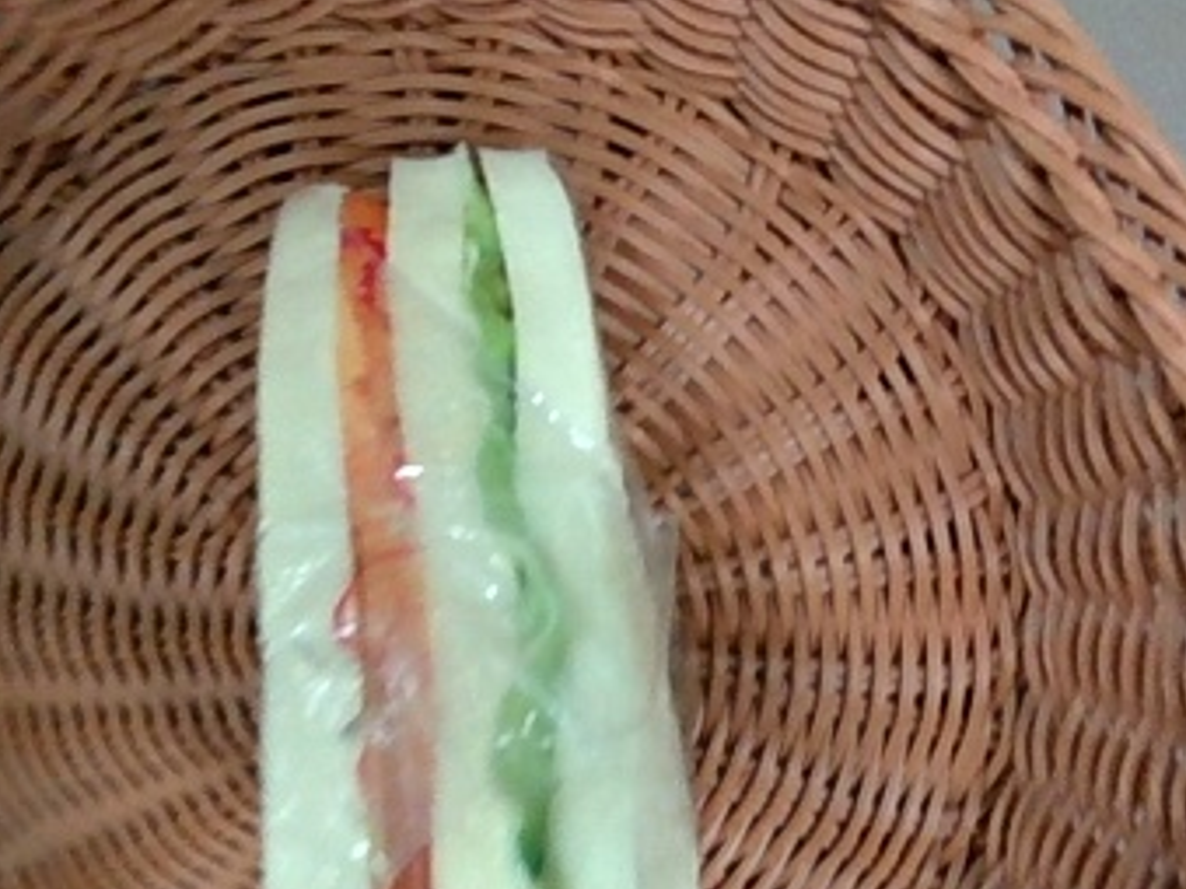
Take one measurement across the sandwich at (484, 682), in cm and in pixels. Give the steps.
Real size ≈ 5.1 cm
Edges: (261, 684), (670, 681)
Size in the image = √((670 − 261)² + (684 − 681)²) = 409 px
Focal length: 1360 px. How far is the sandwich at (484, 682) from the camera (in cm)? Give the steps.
Distance = focal length × real size ÷ size in the image = 1360 × 5.1 ÷ 409 = 17.0 cm
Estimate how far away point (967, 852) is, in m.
0.259
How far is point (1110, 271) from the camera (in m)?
0.194
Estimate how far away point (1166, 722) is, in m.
0.218
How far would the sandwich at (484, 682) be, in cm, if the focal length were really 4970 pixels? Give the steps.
Distance = focal length × real size ÷ size in the image = 4970 × 5.1 ÷ 409 = 62.0 cm
